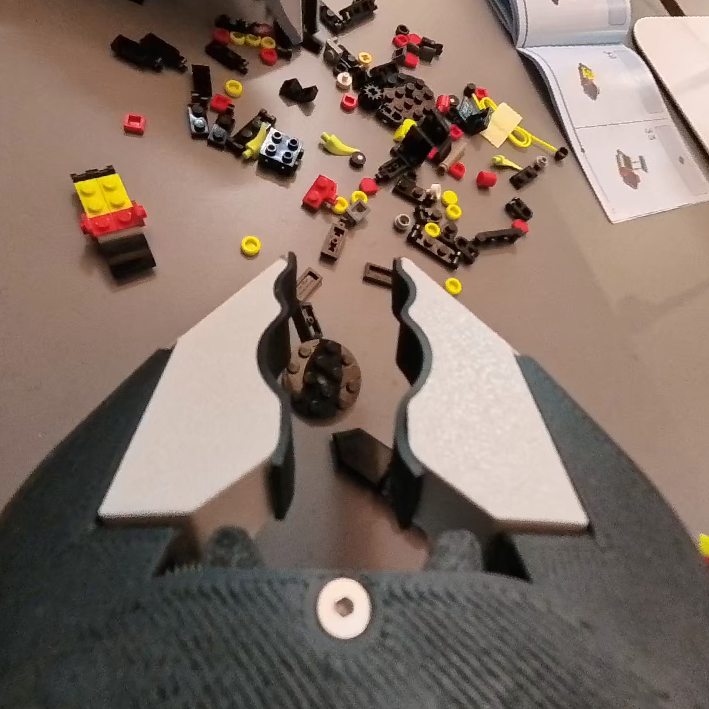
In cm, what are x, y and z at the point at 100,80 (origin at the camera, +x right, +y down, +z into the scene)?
(-11.4, -12.4, 18.3)

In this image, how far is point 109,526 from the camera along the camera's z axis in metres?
0.065

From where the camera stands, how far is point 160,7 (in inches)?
7.89

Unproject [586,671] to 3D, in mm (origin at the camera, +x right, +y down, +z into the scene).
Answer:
(23, 31, 50)

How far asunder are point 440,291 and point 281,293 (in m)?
0.041

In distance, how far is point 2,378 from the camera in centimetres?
15.0

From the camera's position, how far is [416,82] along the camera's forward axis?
233 mm

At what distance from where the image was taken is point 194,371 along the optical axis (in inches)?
3.48

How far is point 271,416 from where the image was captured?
8.0cm

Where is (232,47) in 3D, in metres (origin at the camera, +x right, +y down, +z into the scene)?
(-0.062, -0.158, 0.207)

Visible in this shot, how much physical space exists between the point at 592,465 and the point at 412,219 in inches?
6.53

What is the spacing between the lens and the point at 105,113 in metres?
0.180

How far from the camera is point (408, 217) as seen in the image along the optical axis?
209 mm

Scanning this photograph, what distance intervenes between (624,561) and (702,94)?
403mm

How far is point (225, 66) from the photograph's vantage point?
0.670 ft
